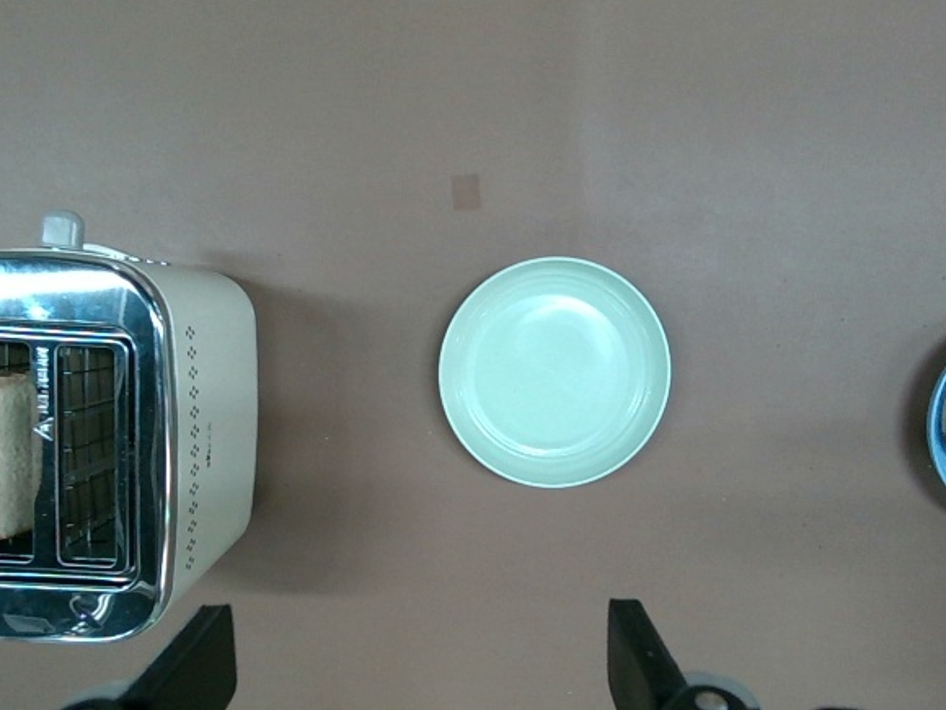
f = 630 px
In this photo, the way the mint-green plate at (555, 355) must go, left or right, to reach the toaster is left.
the depth move for the toaster to reach the mint-green plate at (555, 355), relative to the camera, is farther
